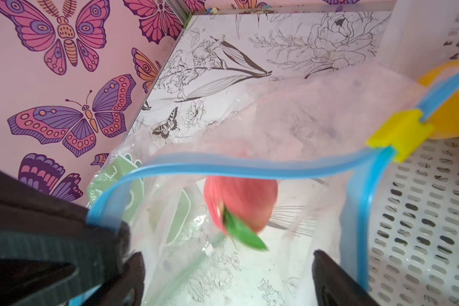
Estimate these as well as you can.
<question>Measured only along the gripper's pointing direction, how far away from the fingertips is the white slotted basket at (441, 281) in millimeters?</question>
<answer>59 mm</answer>
<question>To line the hand up with the white slotted basket at (441, 281), how far left or right, and how far up or down in millimeters?</question>
<answer>Right 209 mm, down 104 mm</answer>
